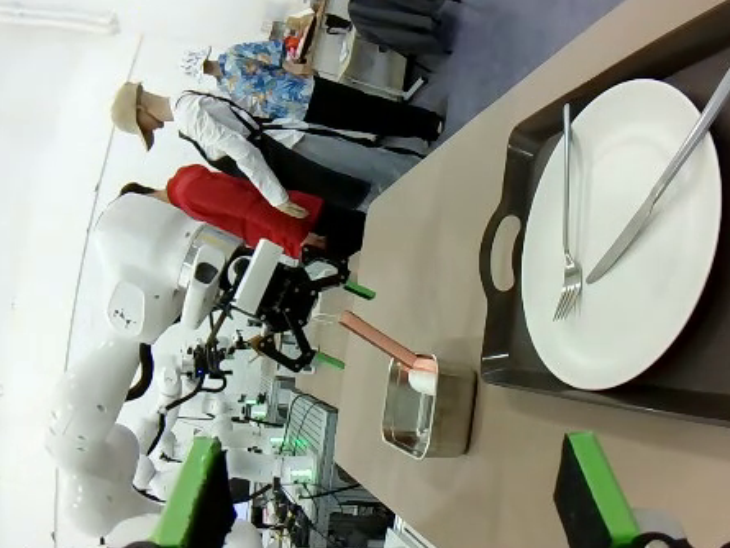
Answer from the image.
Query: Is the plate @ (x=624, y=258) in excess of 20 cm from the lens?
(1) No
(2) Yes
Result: 2
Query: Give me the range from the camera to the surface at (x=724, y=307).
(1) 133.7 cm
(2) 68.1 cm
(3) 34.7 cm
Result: 3
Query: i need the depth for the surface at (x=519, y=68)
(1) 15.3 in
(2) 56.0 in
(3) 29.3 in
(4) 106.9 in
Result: 4
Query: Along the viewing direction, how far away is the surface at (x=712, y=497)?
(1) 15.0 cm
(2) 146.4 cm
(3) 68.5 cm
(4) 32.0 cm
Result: 4
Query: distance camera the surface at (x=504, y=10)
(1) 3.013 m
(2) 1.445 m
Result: 1
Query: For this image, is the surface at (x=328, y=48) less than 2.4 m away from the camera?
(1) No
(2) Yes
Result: 1
